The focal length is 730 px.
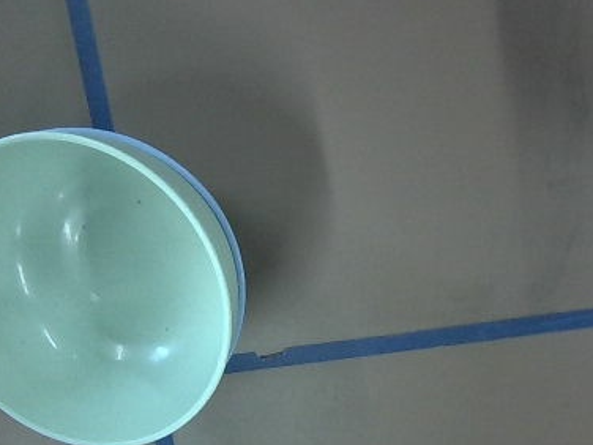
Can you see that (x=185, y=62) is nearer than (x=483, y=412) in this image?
Yes

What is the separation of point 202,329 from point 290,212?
70 mm

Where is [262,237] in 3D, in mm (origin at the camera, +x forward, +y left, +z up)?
(358, 17, -7)

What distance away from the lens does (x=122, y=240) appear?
0.353m

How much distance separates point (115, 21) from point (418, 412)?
9.47 inches

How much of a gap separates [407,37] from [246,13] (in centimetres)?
7.4

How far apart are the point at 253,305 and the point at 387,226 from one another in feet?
0.256

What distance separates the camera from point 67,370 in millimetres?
344

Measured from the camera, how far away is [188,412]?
0.300 metres

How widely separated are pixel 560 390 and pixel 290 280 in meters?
0.148

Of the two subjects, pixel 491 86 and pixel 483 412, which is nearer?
pixel 491 86

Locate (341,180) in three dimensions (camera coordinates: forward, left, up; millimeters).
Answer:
(349, -22, 20)

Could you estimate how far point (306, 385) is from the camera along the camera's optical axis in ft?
1.217

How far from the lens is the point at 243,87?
1.130 feet

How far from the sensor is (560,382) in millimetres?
361

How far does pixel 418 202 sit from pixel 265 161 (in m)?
0.076

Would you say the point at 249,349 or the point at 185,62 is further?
the point at 249,349

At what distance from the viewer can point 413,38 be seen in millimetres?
334

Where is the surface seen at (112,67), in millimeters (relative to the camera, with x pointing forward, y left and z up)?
(346, 85, 72)

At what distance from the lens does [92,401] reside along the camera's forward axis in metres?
0.333

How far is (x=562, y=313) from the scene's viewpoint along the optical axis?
35.4 centimetres
